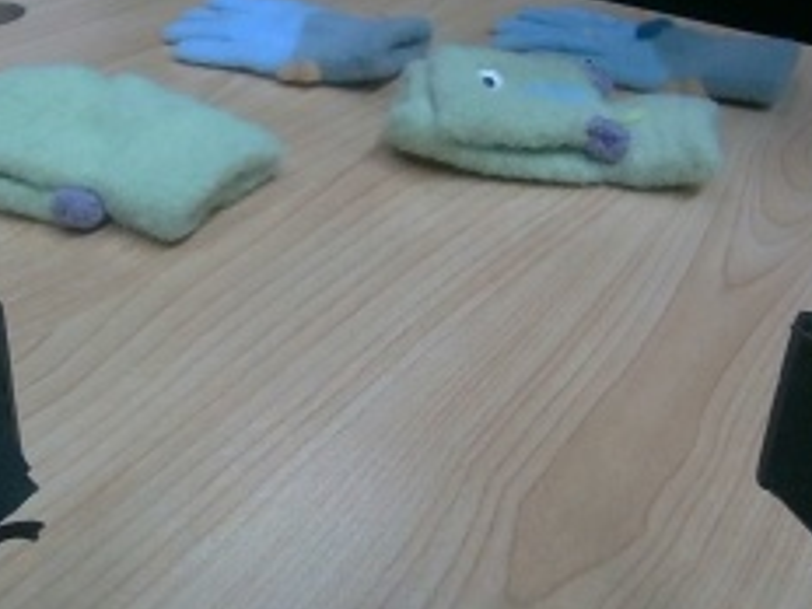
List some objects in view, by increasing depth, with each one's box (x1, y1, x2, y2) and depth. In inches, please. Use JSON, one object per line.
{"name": "green fuzzy glove", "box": [385, 46, 724, 189], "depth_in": 10.2}
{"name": "blue glove", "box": [494, 7, 798, 108], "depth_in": 13.3}

